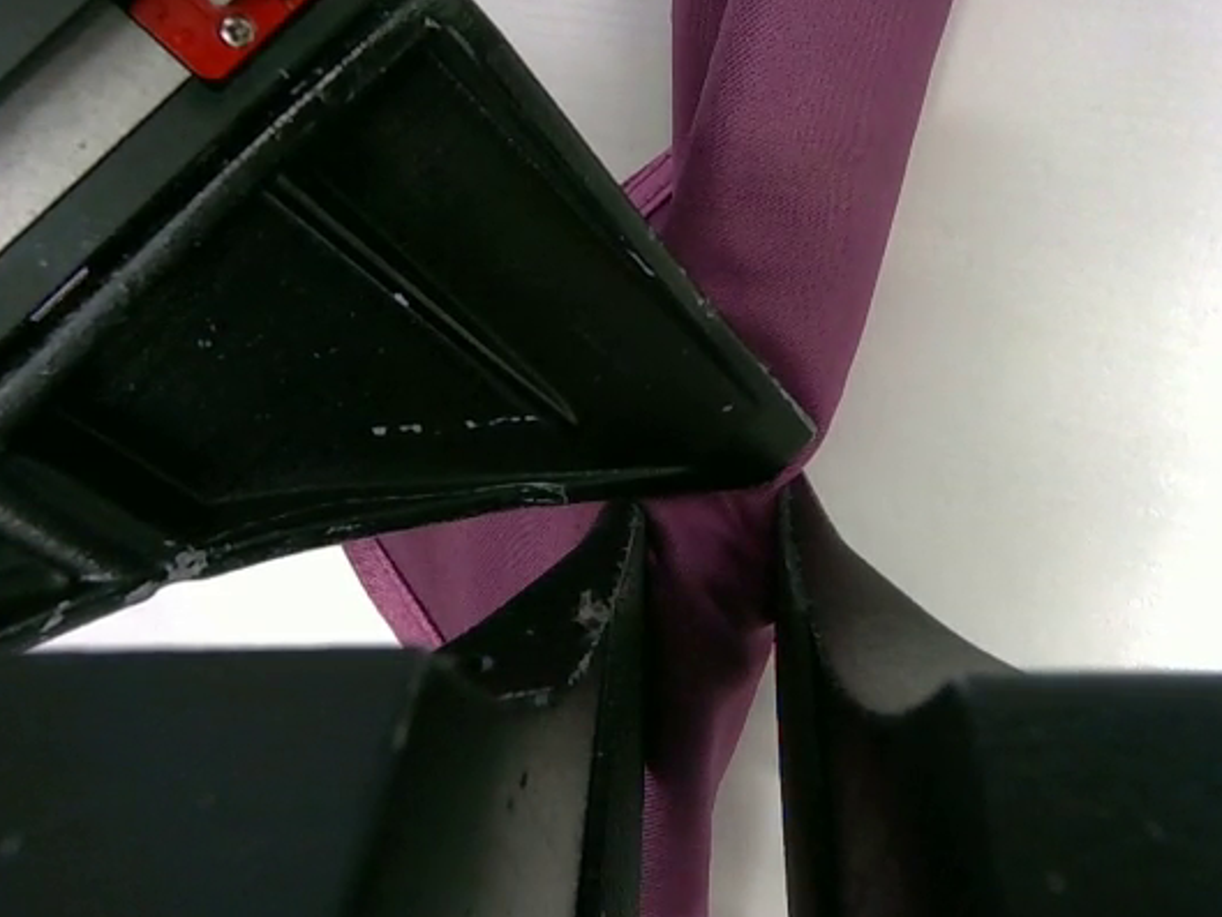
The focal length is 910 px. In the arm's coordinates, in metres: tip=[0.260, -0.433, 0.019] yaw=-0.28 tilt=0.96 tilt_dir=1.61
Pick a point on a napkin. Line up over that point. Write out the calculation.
Napkin: at (814, 98)
Spot straight below the gripper: (711, 491)
Gap right in the image ≈ 0.022 m
Gap up in the image ≈ 0.060 m
Image right, in the arm's axes = (cos(yaw), sin(yaw)) = (cos(-0.28), sin(-0.28)) = (0.961, -0.276)
Image up, in the arm's axes = (-sin(yaw), cos(yaw)) = (0.276, 0.961)
Move = gap right × image right + gap up × image up = 0.022 × (0.961, -0.276) + 0.060 × (0.276, 0.961) = (0.038, 0.052) m
Goal = tip + move = (0.260, -0.433) + (0.038, 0.052) = (0.298, -0.381) m
Distance to move = √(0.038² + 0.052²) = 0.064 m
Lined up before the move (within 0.02 m)? 0.064 ≥ 0.02, so no
